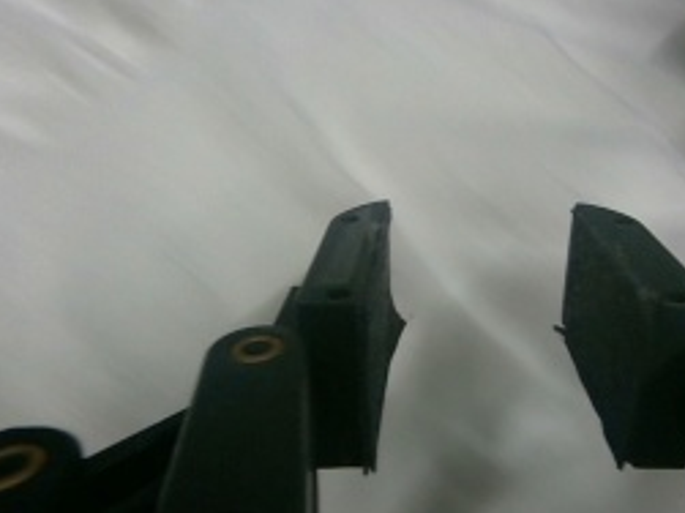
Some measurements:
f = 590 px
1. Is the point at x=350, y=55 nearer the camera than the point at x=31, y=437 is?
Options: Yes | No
No
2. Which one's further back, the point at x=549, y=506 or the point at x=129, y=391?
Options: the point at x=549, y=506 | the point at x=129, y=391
the point at x=129, y=391
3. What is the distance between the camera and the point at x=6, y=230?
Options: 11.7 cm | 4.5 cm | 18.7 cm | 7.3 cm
18.7 cm
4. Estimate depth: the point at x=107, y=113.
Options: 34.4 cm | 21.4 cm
21.4 cm
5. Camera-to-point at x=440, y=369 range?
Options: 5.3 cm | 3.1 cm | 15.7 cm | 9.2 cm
15.7 cm
